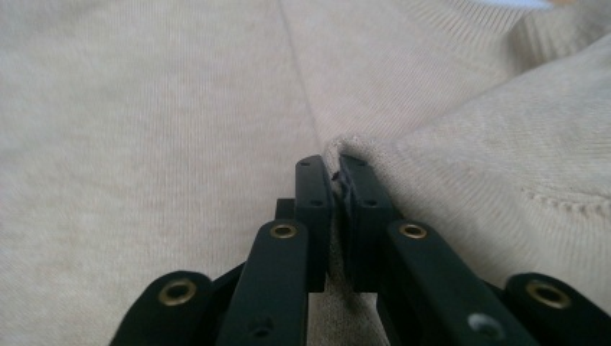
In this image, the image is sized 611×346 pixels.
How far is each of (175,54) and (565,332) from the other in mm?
173

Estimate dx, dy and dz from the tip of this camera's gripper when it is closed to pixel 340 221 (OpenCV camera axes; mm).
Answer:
(2, 8, -20)

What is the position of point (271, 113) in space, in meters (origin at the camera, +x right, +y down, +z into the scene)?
(-0.016, -0.029, 0.151)

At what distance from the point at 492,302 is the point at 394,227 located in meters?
0.026

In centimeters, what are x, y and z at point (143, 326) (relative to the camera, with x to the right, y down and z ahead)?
(-2.7, 2.6, 5.2)

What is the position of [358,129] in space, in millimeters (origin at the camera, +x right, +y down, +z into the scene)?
(27, -22, 157)

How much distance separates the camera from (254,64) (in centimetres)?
16.3

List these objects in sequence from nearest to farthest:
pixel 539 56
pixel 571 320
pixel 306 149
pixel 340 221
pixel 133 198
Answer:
1. pixel 571 320
2. pixel 340 221
3. pixel 133 198
4. pixel 306 149
5. pixel 539 56

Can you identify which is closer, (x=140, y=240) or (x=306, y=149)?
(x=140, y=240)

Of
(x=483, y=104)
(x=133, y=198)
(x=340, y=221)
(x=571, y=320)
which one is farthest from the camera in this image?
(x=483, y=104)

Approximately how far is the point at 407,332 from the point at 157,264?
8.4cm

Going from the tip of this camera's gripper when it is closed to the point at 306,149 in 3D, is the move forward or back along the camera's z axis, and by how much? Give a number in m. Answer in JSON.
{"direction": "forward", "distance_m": 0.031}

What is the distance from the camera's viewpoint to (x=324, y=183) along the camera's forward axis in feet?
0.307

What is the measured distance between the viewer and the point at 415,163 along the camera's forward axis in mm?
109

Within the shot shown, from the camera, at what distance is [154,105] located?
0.457ft

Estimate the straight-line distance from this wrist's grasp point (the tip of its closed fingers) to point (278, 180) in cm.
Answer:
2.8

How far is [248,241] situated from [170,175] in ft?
0.141

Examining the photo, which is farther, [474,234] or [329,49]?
[329,49]

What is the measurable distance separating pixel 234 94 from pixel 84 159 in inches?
2.69

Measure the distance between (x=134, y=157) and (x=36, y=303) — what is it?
57mm

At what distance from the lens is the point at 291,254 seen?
0.216ft

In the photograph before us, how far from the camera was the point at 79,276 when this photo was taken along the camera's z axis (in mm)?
102

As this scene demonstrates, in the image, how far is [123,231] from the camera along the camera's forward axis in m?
0.112

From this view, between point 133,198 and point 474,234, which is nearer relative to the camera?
point 474,234

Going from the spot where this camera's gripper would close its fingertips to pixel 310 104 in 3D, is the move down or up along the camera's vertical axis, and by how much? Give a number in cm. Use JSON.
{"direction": "up", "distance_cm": 4.1}

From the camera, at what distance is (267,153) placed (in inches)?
5.48

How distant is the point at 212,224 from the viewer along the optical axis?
119 mm
